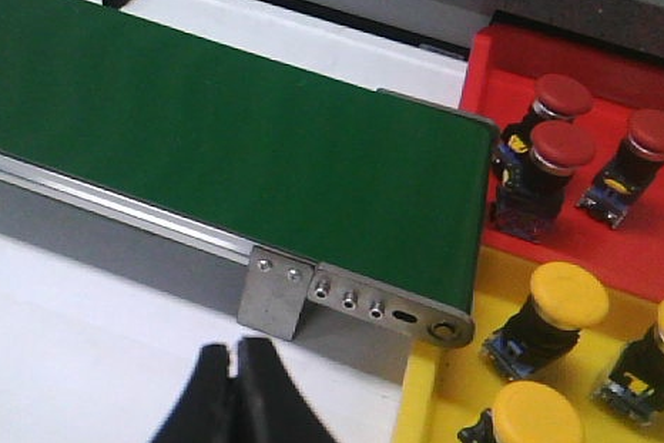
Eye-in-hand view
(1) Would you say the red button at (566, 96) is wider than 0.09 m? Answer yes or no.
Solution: no
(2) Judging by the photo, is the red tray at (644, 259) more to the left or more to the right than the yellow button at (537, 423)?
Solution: right
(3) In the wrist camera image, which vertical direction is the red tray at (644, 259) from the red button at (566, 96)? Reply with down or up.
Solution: down
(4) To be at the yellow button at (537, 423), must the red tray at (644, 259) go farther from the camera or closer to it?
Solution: closer
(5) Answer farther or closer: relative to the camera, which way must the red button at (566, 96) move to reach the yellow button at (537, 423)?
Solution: closer
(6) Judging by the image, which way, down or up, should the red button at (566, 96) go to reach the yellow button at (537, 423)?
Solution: down
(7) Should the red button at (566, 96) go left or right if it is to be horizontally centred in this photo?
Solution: left
